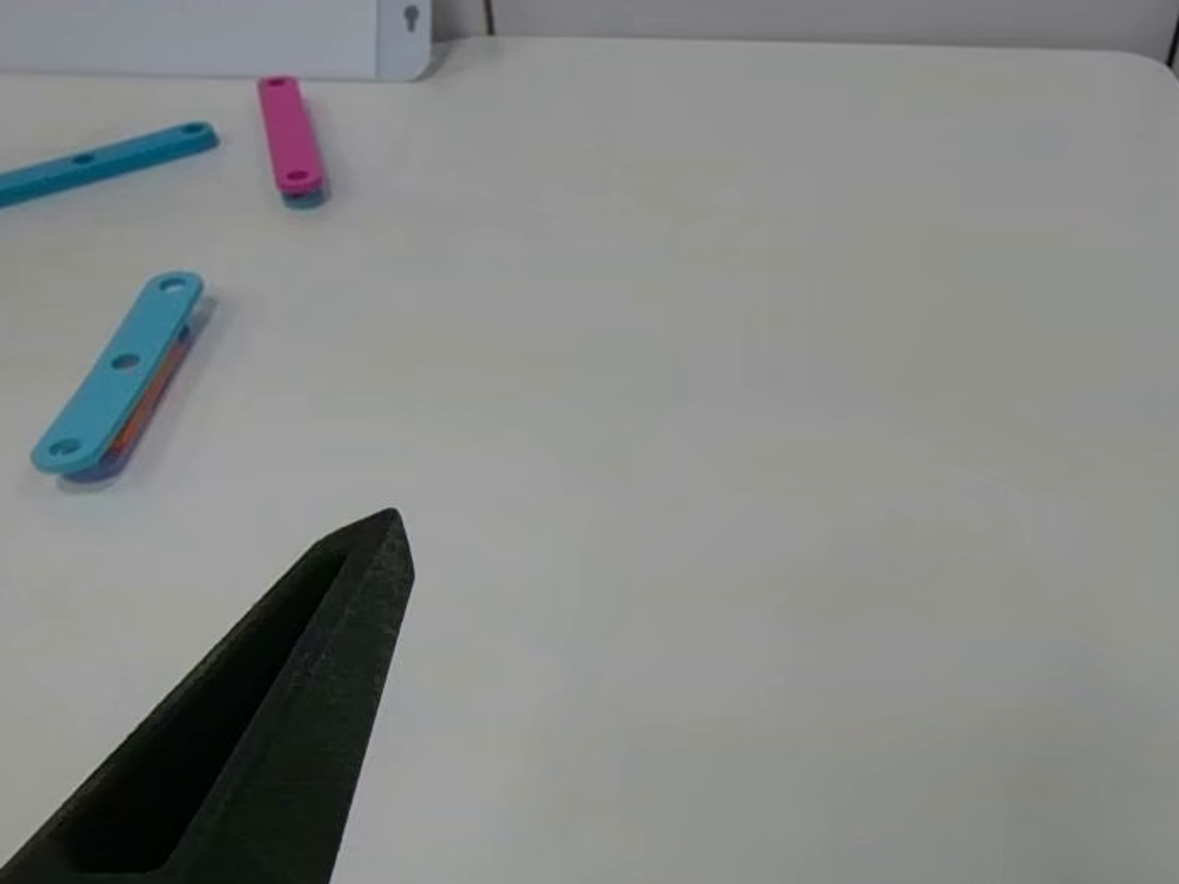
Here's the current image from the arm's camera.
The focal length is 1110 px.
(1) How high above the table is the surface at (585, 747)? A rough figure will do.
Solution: 0 cm
